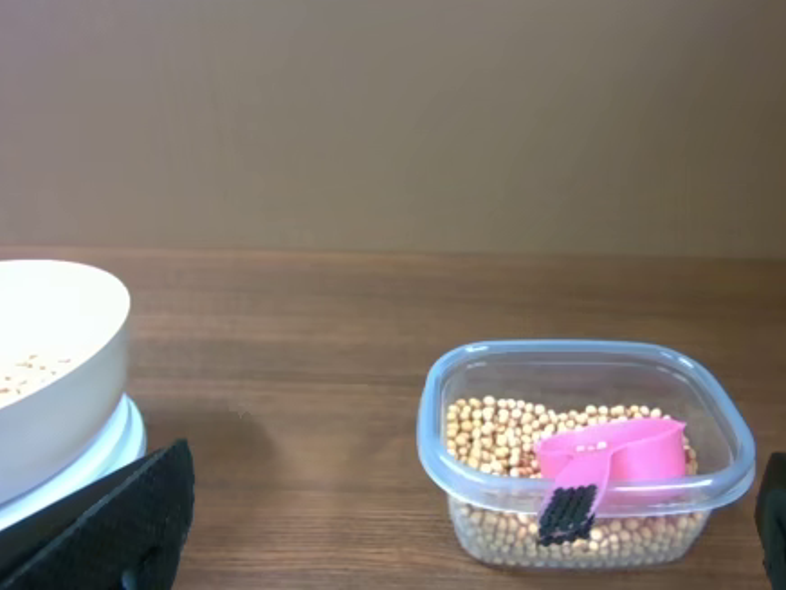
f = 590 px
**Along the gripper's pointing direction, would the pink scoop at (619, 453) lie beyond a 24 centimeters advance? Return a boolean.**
False

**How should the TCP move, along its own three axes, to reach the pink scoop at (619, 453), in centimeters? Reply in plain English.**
The fingertips will meet the pink scoop at (619, 453) after a gripper-frame move of 6.3 centimeters right, 11.5 centimeters down and 13.2 centimeters forward.

